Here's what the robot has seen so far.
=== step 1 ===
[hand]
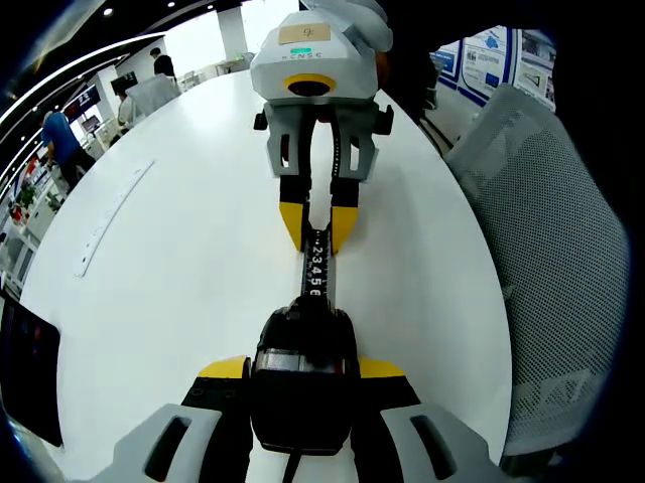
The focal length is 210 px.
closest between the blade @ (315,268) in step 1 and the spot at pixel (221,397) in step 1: spot at pixel (221,397) in step 1
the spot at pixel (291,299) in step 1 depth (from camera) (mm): 178
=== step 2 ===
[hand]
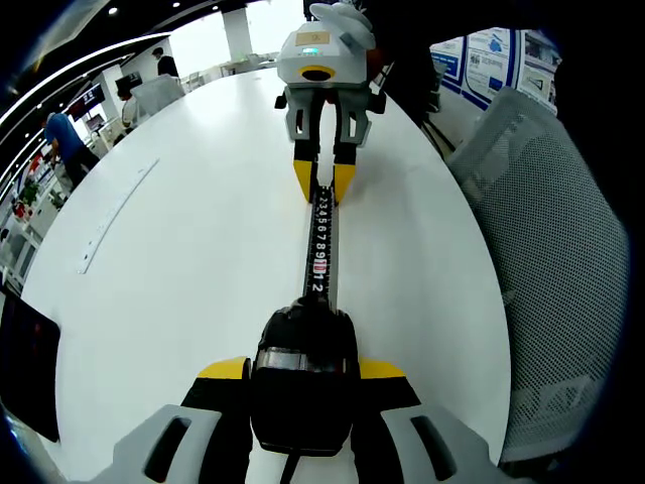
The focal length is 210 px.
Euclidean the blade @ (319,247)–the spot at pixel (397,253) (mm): 77
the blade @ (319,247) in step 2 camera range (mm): 200
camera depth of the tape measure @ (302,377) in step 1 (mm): 71
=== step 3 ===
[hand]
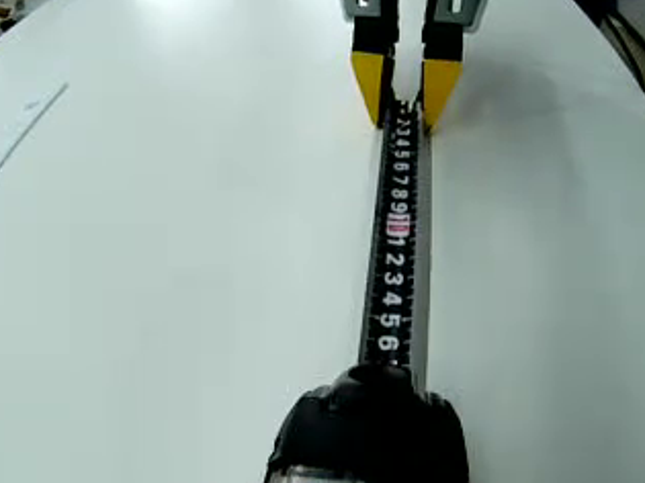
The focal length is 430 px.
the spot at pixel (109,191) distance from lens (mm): 273
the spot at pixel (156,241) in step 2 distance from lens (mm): 223
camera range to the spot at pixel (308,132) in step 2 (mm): 190
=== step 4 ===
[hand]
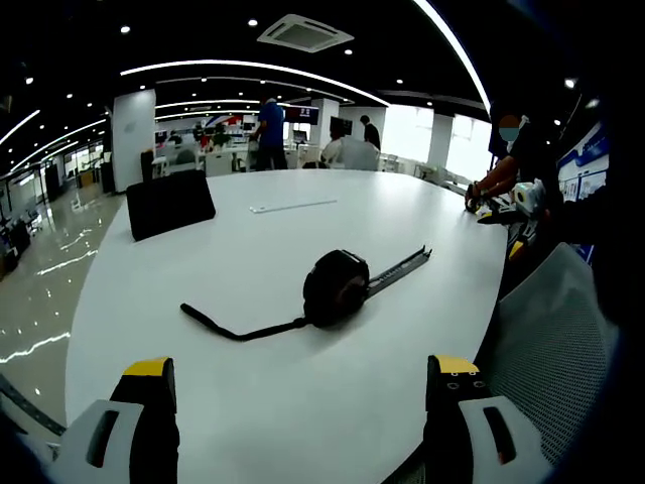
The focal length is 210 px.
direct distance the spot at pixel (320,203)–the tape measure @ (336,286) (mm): 513
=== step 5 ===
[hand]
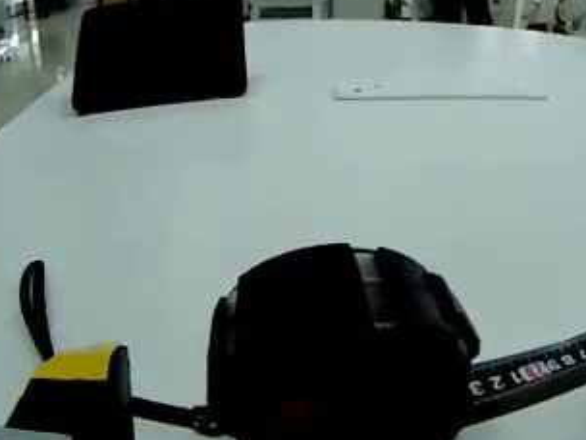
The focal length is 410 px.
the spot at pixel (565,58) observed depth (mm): 676
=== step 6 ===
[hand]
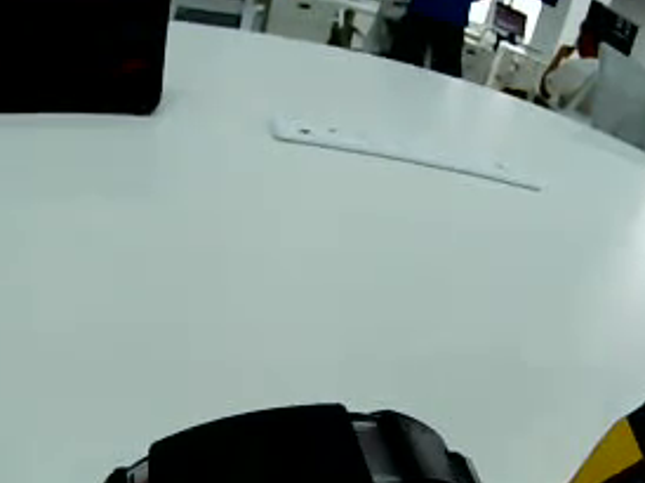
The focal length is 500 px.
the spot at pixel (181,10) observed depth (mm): 2622
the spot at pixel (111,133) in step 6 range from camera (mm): 370
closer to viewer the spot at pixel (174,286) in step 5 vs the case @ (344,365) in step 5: case @ (344,365) in step 5
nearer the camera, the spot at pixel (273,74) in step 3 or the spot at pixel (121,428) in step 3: spot at pixel (121,428) in step 3
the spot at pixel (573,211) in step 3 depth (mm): 212
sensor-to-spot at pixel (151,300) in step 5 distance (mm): 221
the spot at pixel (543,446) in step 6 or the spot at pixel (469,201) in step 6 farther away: spot at pixel (469,201) in step 6
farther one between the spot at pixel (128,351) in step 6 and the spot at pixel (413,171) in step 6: spot at pixel (413,171) in step 6
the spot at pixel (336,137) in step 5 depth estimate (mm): 379
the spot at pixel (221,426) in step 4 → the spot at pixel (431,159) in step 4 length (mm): 6485
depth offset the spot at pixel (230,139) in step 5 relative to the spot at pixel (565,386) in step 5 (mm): 232
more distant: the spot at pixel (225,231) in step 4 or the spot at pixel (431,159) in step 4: spot at pixel (431,159) in step 4
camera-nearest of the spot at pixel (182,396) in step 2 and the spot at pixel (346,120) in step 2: spot at pixel (182,396) in step 2
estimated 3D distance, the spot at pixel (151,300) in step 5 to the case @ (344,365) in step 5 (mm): 153
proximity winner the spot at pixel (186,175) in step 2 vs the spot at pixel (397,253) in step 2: spot at pixel (397,253) in step 2
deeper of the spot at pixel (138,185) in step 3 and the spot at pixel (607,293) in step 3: spot at pixel (138,185) in step 3
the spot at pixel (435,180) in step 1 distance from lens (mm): 262
